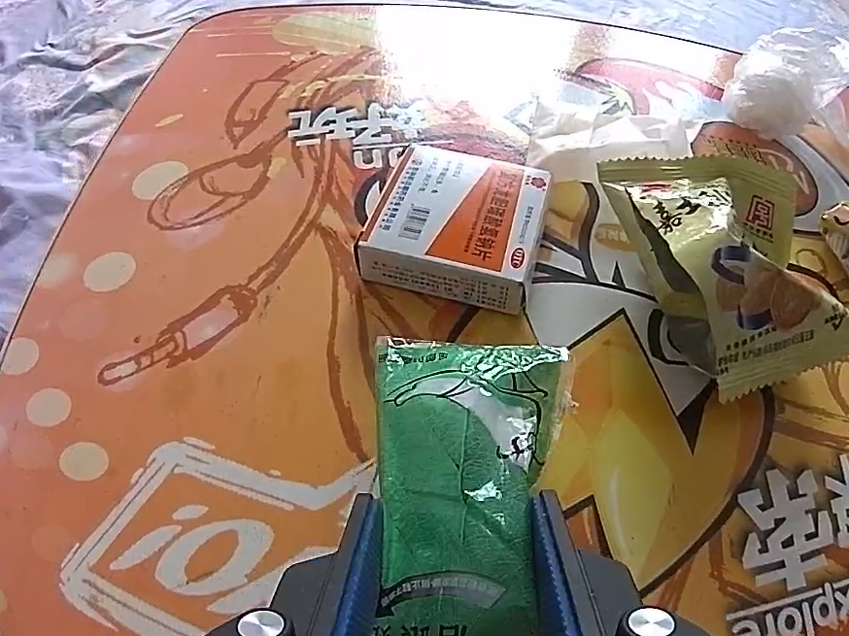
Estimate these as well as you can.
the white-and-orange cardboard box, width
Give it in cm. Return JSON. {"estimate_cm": 4.9}
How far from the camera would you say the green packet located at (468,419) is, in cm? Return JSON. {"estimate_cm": 12.6}
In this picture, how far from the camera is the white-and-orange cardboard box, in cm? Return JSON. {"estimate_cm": 17.1}
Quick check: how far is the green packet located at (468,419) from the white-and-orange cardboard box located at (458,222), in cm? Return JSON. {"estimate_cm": 7.0}
